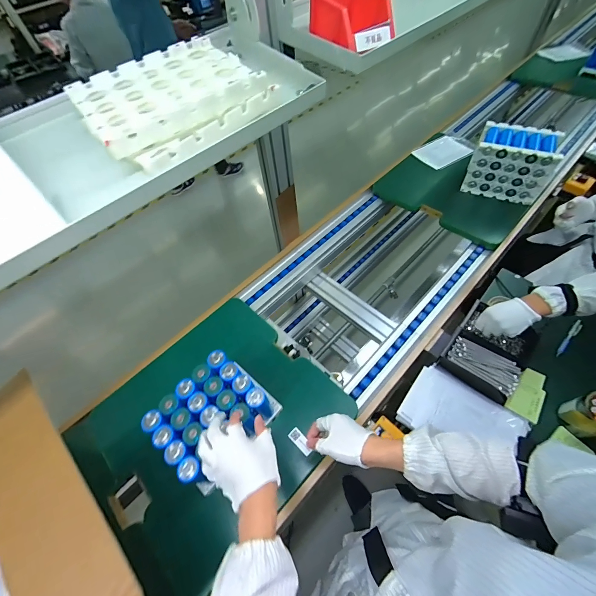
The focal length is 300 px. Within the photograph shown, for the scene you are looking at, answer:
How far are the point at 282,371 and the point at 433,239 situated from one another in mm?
1439

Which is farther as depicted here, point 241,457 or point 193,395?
point 193,395

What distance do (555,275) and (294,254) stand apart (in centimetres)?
91.5

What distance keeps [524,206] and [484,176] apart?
185mm

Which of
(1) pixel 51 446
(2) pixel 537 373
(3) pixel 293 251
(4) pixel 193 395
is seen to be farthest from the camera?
(3) pixel 293 251

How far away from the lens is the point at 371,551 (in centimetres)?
45.4

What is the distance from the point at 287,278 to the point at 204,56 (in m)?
0.654

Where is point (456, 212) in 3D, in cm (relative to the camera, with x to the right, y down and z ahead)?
(62.5, -33.8, 117.8)

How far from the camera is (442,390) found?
0.756 metres

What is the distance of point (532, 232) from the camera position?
1.641 metres

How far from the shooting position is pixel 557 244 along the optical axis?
1.217 m

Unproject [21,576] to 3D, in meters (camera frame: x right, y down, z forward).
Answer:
(-0.379, 0.382, 0.412)

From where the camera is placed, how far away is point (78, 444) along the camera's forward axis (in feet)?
2.383

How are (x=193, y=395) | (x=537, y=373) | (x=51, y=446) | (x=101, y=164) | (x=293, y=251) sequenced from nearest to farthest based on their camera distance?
1. (x=101, y=164)
2. (x=51, y=446)
3. (x=193, y=395)
4. (x=537, y=373)
5. (x=293, y=251)

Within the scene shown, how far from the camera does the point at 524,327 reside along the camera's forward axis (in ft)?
2.254

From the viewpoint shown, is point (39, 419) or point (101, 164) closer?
point (101, 164)

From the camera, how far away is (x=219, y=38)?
575 millimetres

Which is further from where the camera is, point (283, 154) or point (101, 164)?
point (283, 154)

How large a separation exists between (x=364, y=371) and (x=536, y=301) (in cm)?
42.9

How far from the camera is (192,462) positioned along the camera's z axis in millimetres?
557

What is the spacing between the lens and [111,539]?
0.416 m

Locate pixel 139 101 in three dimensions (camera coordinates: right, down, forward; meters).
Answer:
(-0.227, -0.281, 0.427)

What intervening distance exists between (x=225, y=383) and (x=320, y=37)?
0.704 m
